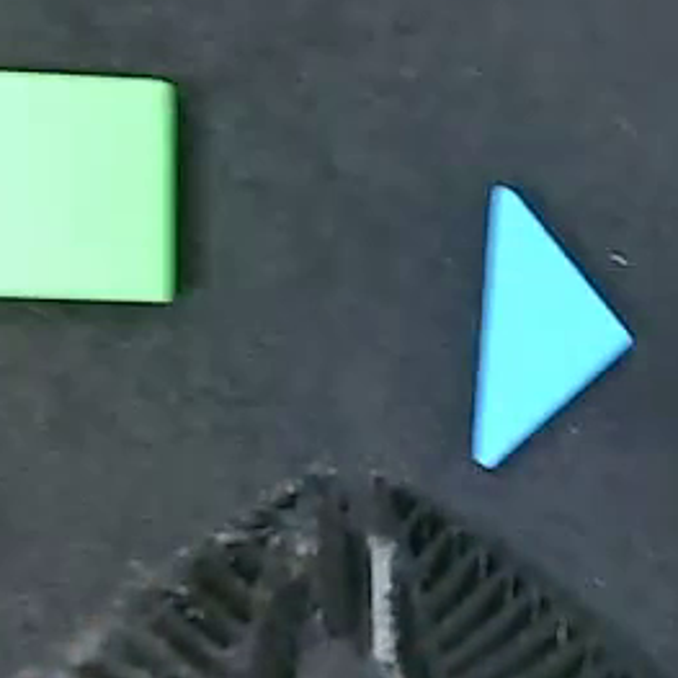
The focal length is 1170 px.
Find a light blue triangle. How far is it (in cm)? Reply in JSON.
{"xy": [540, 331], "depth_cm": 20.4}
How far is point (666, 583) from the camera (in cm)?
22.4
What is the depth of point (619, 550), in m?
0.222
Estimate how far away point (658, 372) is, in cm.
21.7
